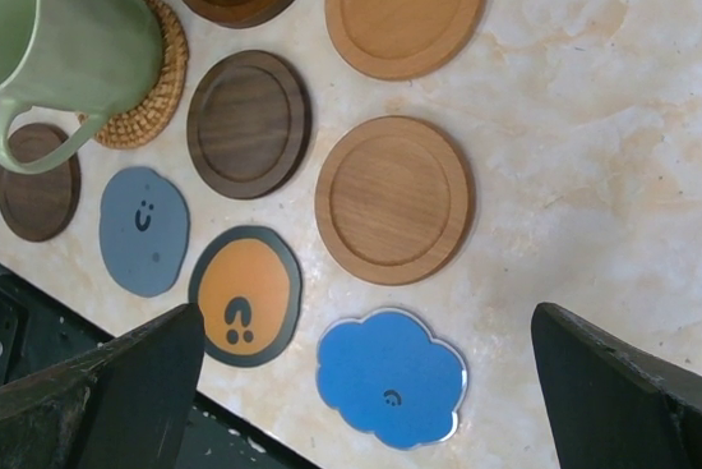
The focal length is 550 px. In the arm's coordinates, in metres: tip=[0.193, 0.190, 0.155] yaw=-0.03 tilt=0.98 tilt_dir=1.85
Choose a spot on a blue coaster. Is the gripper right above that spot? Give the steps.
Blue coaster: pixel (391, 372)
Where the gripper would land: (488, 288)
Gap right in the image ≈ -0.054 m
Gap up in the image ≈ -0.048 m
Image right, in the arm's axes = (cos(yaw), sin(yaw)) = (cos(-0.03), sin(-0.03)) = (1.000, -0.030)
Image up, in the arm's axes = (-sin(yaw), cos(yaw)) = (0.030, 1.000)
Move = gap right * image right + gap up * image up = -0.054 * (1.000, -0.030) + (-0.048) * (0.030, 1.000) = (-0.055, -0.046) m
Goal = tip + move = (0.193, 0.190) + (-0.055, -0.046) = (0.138, 0.144) m
Length of the move = sqrt((-0.055)^2 + (-0.046)^2) = 0.072 m
Lined up (within 0.02 m)? 0.072 >= 0.02, so no
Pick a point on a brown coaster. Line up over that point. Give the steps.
Brown coaster: pixel (248, 9)
Where the gripper would land: (488, 288)
Gap right in the image ≈ -0.139 m
Gap up in the image ≈ 0.163 m
Image right, in the arm's axes = (cos(yaw), sin(yaw)) = (cos(-0.03), sin(-0.03)) = (1.000, -0.030)
Image up, in the arm's axes = (-sin(yaw), cos(yaw)) = (0.030, 1.000)
Move = gap right * image right + gap up * image up = -0.139 * (1.000, -0.030) + 0.163 * (0.030, 1.000) = (-0.134, 0.167) m
Goal = tip + move = (0.193, 0.190) + (-0.134, 0.167) = (0.059, 0.357) m
Length of the move = sqrt((-0.134)^2 + 0.167^2) = 0.214 m
Lined up before the move (within 0.02 m)? 0.214 >= 0.02, so no
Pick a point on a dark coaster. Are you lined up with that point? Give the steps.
Dark coaster: pixel (248, 120)
Where the gripper would land: (488, 288)
Gap right in the image ≈ -0.143 m
Gap up in the image ≈ 0.098 m
Image right, in the arm's axes = (cos(yaw), sin(yaw)) = (cos(-0.03), sin(-0.03)) = (1.000, -0.030)
Image up, in the arm's axes = (-sin(yaw), cos(yaw)) = (0.030, 1.000)
Move = gap right * image right + gap up * image up = -0.143 * (1.000, -0.030) + 0.098 * (0.030, 1.000) = (-0.140, 0.102) m
Goal = tip + move = (0.193, 0.190) + (-0.140, 0.102) = (0.053, 0.292) m
Length of the move = sqrt((-0.140)^2 + 0.102^2) = 0.173 m
Lined up (within 0.02 m)? 0.173 >= 0.02, so no
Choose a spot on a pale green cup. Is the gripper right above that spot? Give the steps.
Pale green cup: pixel (52, 41)
Where the gripper would land: (488, 288)
Gap right in the image ≈ -0.206 m
Gap up in the image ≈ 0.127 m
Image right, in the arm's axes = (cos(yaw), sin(yaw)) = (cos(-0.03), sin(-0.03)) = (1.000, -0.030)
Image up, in the arm's axes = (-sin(yaw), cos(yaw)) = (0.030, 1.000)
Move = gap right * image right + gap up * image up = -0.206 * (1.000, -0.030) + 0.127 * (0.030, 1.000) = (-0.202, 0.133) m
Goal = tip + move = (0.193, 0.190) + (-0.202, 0.133) = (-0.009, 0.323) m
Length of the move = sqrt((-0.202)^2 + 0.133^2) = 0.242 m
Lined up (within 0.02 m)? 0.242 >= 0.02, so no
